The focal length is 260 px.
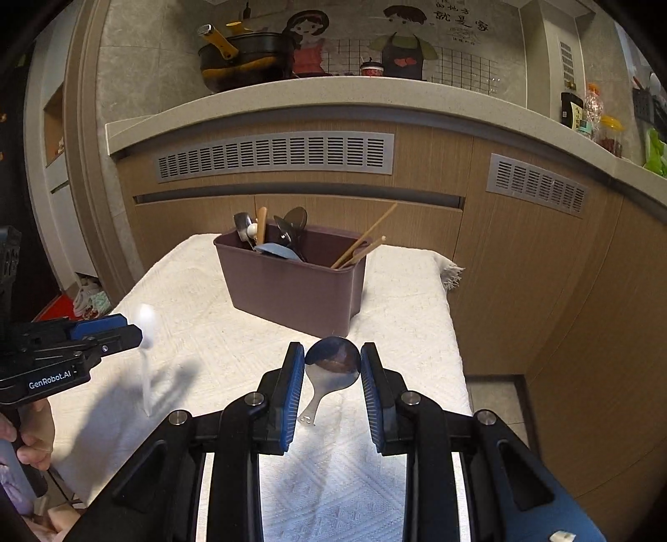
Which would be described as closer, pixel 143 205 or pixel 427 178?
pixel 427 178

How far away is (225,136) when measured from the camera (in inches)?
17.85

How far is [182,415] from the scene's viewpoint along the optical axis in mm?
63

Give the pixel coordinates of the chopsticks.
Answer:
(373, 245)

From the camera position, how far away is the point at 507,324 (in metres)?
0.58

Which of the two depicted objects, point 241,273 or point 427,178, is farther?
point 427,178

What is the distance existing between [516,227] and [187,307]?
2.119 feet

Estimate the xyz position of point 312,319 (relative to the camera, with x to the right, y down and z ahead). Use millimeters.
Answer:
(-24, 42, 298)

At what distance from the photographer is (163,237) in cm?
63.7

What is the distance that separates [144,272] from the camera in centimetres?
73.7

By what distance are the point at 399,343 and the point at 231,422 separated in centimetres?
26.7

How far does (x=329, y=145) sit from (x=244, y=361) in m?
0.40

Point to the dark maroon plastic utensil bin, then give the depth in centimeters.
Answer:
(291,287), 28.2 centimeters

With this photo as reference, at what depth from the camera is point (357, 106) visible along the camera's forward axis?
0.39 meters

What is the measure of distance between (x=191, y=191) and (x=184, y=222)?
91 mm

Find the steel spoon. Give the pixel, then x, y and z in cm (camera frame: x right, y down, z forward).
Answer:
(333, 362), at (0.1, 3.7, 11.4)

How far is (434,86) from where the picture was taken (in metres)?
0.32

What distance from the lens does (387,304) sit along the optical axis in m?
0.37

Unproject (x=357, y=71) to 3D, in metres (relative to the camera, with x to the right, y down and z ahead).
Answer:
(0.099, -0.816, 0.739)

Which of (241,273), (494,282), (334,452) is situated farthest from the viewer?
(494,282)
